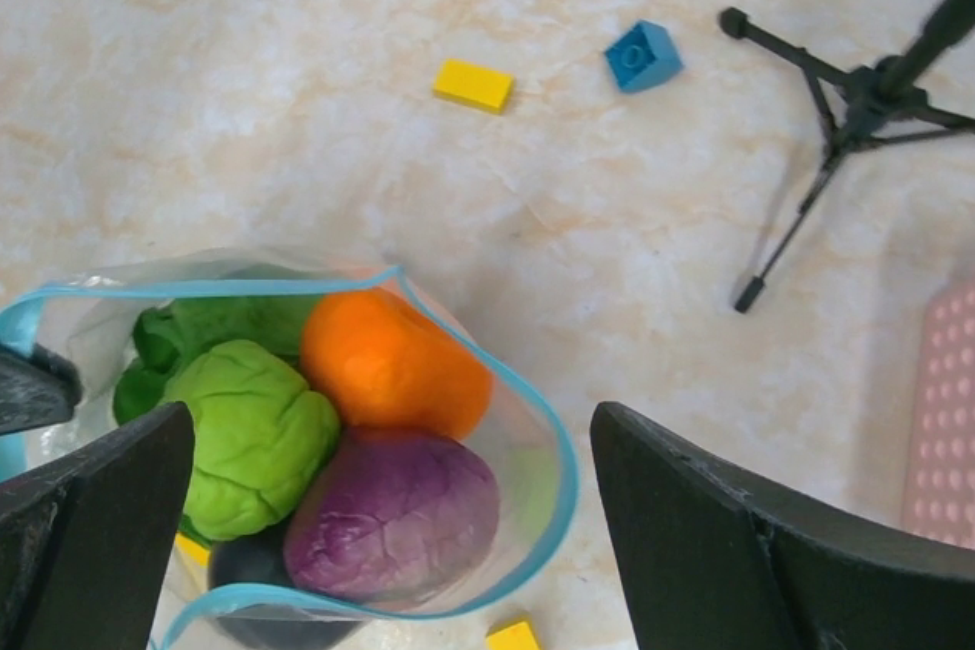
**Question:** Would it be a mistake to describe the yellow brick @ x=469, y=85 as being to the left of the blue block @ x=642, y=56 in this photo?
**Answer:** no

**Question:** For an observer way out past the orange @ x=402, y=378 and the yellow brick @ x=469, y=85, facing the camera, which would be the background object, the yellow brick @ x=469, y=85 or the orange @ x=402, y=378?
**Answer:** the orange

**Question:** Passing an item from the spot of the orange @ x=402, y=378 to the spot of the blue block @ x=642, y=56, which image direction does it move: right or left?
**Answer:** right

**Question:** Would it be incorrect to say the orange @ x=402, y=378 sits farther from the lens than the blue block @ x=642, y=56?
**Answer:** yes

